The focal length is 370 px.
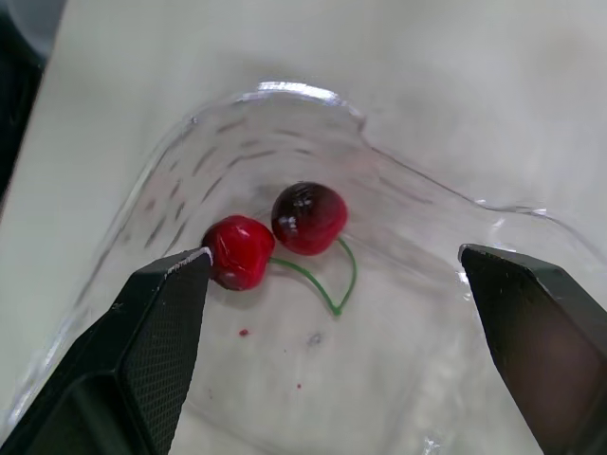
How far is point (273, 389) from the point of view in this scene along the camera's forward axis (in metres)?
0.167

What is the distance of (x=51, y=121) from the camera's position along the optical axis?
17.4 cm

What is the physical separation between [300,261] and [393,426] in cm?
8.5

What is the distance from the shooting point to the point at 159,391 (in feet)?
0.219

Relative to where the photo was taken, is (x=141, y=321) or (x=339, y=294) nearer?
(x=141, y=321)

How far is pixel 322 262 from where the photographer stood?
17.0 cm

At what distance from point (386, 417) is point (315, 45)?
17.6cm

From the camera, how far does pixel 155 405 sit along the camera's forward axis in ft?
0.213

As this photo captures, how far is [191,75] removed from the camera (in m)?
0.176

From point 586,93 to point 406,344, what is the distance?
153mm

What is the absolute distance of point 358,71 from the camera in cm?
17.9

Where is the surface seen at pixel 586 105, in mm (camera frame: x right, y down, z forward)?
(141, -62, 183)

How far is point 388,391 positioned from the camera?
0.550 feet

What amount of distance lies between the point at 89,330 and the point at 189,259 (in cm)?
2.8

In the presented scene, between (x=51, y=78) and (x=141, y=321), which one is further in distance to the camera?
(x=51, y=78)

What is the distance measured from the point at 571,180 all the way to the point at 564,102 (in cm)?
3.9

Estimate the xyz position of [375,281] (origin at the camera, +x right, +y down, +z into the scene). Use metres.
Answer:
(0.033, 0.023, 0.169)

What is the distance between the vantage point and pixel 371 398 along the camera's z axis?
0.549 feet

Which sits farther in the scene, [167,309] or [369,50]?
[369,50]

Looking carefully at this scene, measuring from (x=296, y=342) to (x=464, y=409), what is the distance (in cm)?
8.0

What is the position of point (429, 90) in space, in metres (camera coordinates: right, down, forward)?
(0.061, -0.068, 0.180)
